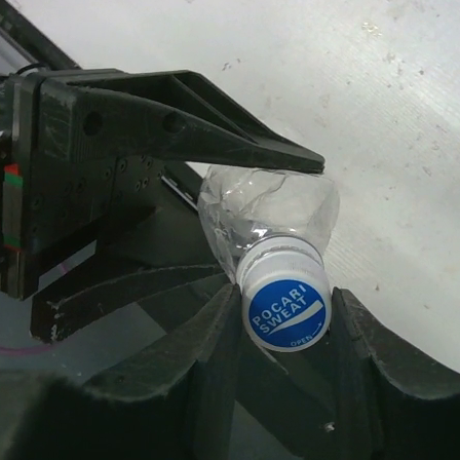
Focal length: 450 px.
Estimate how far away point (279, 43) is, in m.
0.452
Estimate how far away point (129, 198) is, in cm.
20.5
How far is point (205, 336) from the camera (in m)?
0.096
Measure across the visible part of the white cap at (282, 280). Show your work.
Real span ≈ 4.0 cm
Endpoints: (274, 236), (295, 350)
Apparent span = √((295 - 274)² + (350 - 236)²) = 116 px
